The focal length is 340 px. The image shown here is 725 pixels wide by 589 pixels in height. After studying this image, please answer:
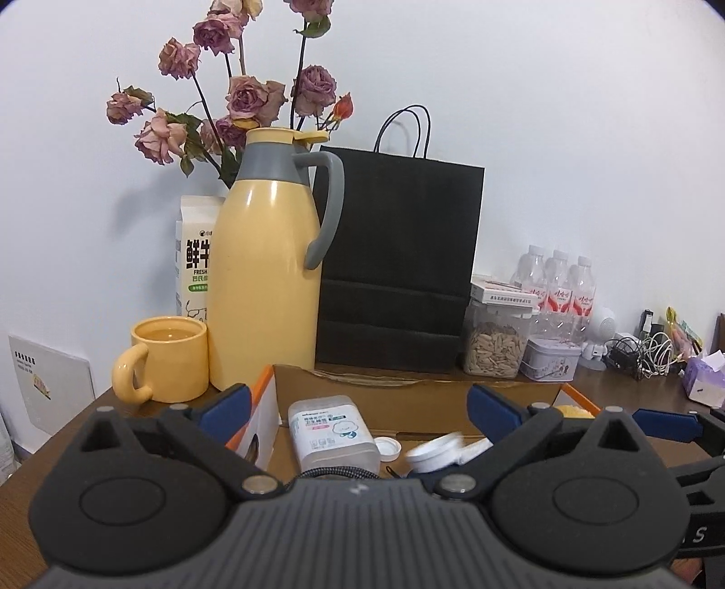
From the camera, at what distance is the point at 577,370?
0.573 meters

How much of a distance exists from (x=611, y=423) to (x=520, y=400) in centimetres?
28.6

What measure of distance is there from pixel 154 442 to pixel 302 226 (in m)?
0.305

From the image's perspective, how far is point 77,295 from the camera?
603mm

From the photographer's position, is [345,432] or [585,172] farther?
[585,172]

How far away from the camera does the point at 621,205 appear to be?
0.581 metres

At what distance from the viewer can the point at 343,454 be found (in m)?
0.238

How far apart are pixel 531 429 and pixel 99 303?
834mm

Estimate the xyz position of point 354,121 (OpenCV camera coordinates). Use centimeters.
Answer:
(-1.1, -32.5, 54.8)

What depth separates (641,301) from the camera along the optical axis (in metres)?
0.632

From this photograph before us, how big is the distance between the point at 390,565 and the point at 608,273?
2.661ft

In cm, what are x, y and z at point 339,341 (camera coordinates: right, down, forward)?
(-3.1, 5.9, 51.4)

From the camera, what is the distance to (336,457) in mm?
235

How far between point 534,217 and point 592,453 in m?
0.639

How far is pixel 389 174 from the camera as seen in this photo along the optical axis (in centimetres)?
47.6

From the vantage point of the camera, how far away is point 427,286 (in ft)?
1.639

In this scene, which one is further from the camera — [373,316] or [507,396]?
[373,316]

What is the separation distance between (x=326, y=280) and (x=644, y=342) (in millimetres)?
735

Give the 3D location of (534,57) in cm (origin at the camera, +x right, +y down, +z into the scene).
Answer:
(37.4, -52.3, 50.9)

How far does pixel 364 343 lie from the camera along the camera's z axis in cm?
51.4

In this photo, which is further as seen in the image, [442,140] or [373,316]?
[442,140]

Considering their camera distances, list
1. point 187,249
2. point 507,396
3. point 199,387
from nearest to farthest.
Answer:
point 507,396
point 199,387
point 187,249

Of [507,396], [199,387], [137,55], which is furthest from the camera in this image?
[137,55]
